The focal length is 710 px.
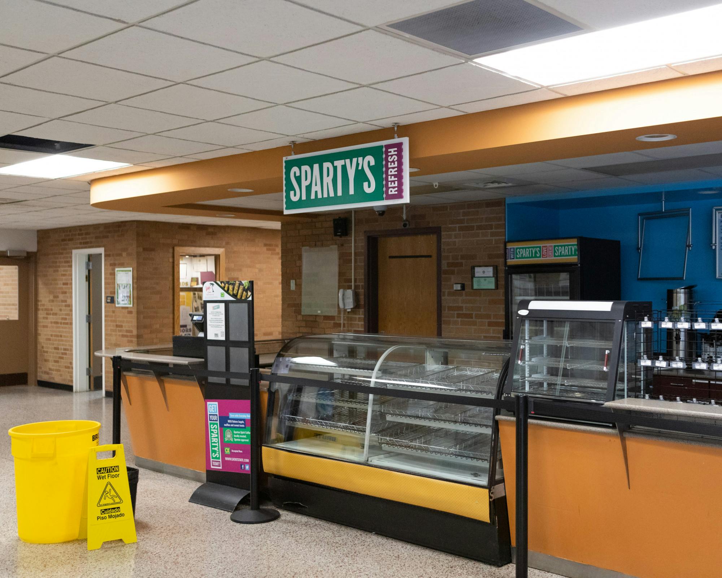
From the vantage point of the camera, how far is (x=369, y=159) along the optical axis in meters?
4.22

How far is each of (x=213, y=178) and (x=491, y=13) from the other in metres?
3.21

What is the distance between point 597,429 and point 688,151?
235 cm

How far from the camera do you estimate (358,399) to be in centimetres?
432

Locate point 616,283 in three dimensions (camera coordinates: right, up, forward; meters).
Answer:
(2.33, 0.05, 6.47)

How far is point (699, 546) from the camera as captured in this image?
2963 mm

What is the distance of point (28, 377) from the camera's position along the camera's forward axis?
11.1 metres

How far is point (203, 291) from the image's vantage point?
16.2ft

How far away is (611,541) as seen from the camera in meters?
3.21

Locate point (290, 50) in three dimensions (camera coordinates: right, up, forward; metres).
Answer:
(-0.29, 0.98, 2.91)

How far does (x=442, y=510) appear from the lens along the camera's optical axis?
365 centimetres

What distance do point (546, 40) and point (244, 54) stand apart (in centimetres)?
123

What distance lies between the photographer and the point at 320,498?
4.21 m

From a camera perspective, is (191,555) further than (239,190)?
No

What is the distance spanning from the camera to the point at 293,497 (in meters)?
4.36

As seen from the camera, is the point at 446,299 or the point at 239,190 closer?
the point at 239,190

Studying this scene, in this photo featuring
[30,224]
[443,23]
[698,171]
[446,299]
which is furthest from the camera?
[30,224]

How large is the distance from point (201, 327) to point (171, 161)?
1.34m

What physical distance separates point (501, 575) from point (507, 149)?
2209mm

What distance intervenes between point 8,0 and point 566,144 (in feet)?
8.76

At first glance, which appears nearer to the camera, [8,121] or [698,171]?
[8,121]

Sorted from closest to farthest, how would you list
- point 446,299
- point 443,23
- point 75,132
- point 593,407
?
1. point 443,23
2. point 593,407
3. point 75,132
4. point 446,299

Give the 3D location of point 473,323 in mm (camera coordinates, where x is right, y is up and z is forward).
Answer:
(1109, -345, 7016)
